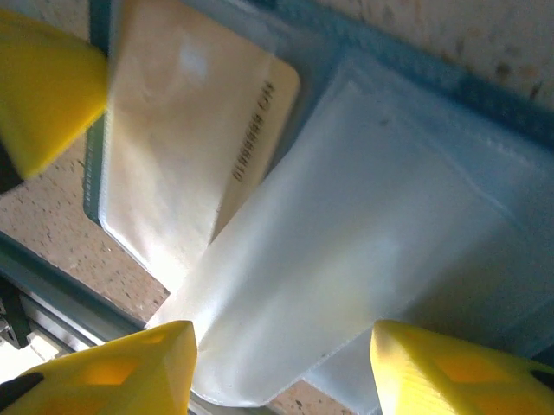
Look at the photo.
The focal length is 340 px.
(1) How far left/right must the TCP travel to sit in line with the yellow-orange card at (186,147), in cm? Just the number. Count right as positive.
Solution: -2.7
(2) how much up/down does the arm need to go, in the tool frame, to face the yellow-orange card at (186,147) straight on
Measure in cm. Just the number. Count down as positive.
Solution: -4.6
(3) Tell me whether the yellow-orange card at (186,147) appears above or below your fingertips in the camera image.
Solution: Above
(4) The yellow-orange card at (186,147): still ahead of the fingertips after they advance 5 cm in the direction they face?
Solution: No
